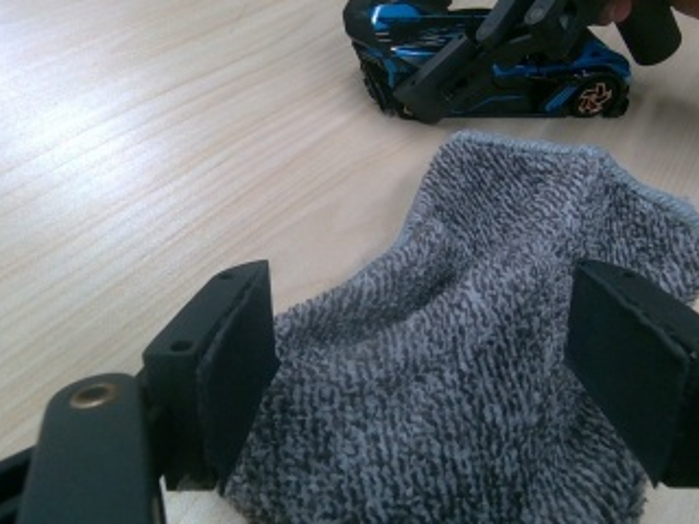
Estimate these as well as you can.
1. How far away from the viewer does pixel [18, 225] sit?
176 millimeters.
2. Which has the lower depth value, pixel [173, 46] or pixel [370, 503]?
Pixel [370, 503].
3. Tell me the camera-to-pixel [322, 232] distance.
180 millimeters.
